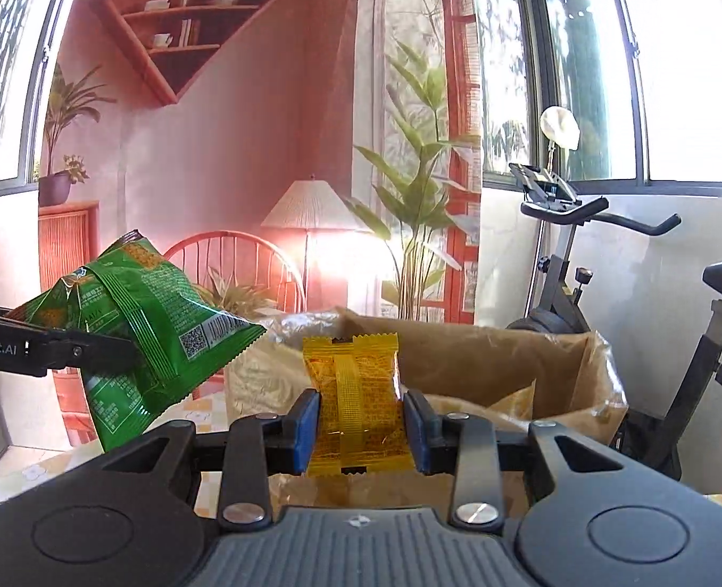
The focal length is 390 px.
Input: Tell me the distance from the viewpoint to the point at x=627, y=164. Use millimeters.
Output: 1218 millimeters
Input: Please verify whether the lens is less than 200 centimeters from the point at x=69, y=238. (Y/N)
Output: Y
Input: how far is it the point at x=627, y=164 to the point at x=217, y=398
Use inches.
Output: 61.3 inches
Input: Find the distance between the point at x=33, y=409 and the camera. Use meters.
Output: 1.064 meters
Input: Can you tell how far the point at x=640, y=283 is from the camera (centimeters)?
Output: 106.7 centimeters
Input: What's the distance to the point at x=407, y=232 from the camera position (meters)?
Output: 1.042 meters
